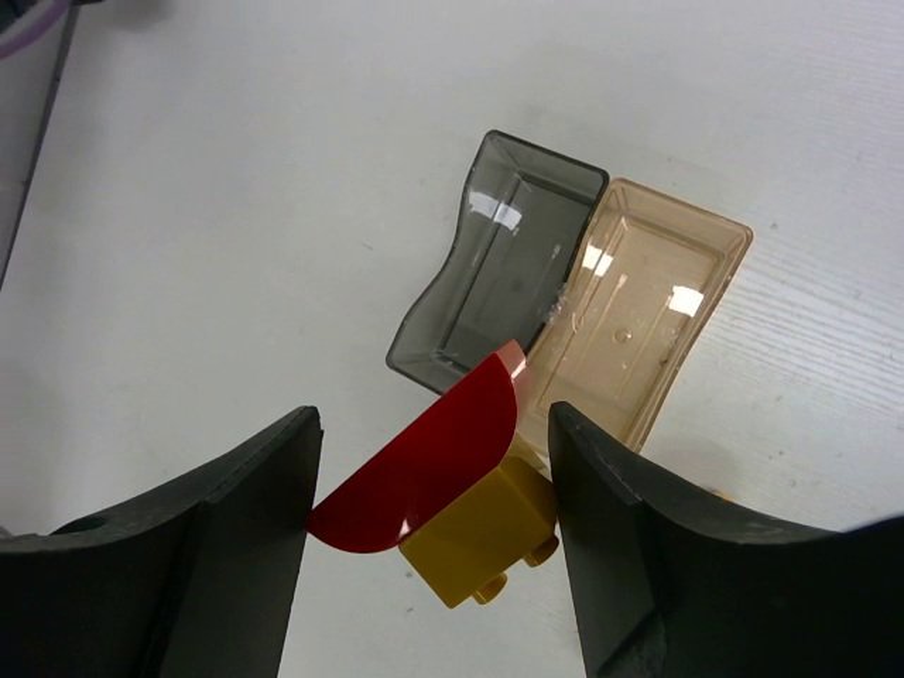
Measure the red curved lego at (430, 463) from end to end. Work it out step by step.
Real span ≈ 5.9 cm
Edge pixels: (334, 547), (523, 383)
Span in pixels = √((523 - 334)² + (547 - 383)²) = 250 px
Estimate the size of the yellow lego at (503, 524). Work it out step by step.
Real span ≈ 3.7 cm
Edge pixels: (432, 587), (551, 483)
Span in pixels = √((551 - 432)² + (587 - 483)²) = 158 px
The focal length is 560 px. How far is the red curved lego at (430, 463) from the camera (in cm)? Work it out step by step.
Distance = focal length × real span / span in pixels = 560 × 5.9 / 250 = 13.2 cm
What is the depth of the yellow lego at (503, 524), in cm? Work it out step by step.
Distance = focal length × real span / span in pixels = 560 × 3.7 / 158 = 13.1 cm
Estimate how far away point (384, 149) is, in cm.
42.9
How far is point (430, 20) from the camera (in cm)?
41.6
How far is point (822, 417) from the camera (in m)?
0.330
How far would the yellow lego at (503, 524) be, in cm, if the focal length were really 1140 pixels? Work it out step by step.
Distance = focal length × real span / span in pixels = 1140 × 3.7 / 158 = 26.7 cm
